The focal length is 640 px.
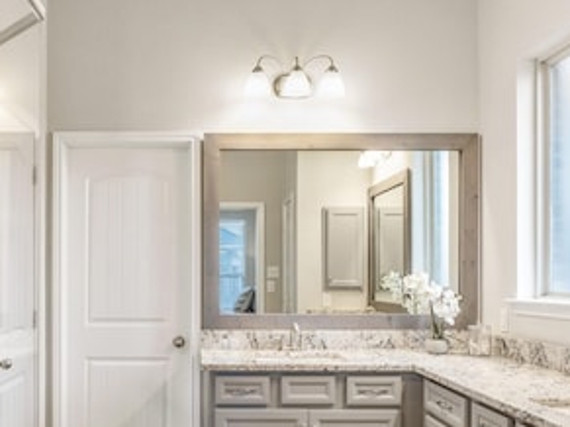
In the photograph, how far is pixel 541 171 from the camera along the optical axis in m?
3.23

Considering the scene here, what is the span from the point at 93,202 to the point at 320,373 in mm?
1568

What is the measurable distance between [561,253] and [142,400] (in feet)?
7.26

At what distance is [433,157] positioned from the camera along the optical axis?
3.65 metres

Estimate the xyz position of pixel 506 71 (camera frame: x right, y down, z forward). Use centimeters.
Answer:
(107, -69, 340)

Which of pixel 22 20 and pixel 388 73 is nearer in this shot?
pixel 22 20

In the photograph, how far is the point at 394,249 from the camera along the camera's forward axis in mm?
3535

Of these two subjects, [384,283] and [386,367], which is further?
[384,283]

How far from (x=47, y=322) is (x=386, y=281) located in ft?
6.10

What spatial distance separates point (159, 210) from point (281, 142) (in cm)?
76

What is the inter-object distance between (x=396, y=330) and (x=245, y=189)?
1.12 metres

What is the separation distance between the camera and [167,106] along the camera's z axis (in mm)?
3478

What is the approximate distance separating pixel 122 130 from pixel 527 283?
7.20ft

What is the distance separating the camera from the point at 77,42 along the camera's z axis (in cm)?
344

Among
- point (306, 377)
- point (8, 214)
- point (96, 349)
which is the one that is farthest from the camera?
point (96, 349)

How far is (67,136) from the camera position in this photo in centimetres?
336

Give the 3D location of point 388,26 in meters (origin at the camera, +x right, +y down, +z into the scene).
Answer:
(0.54, -1.00, 3.67)

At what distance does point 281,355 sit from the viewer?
3.14 metres

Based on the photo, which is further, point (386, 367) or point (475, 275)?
point (475, 275)

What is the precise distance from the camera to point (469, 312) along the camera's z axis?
355 centimetres

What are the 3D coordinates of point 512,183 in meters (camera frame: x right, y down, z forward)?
(1.09, -0.13, 3.30)

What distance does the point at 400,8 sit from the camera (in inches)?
145

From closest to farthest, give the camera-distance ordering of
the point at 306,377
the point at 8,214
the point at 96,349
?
the point at 8,214 < the point at 306,377 < the point at 96,349
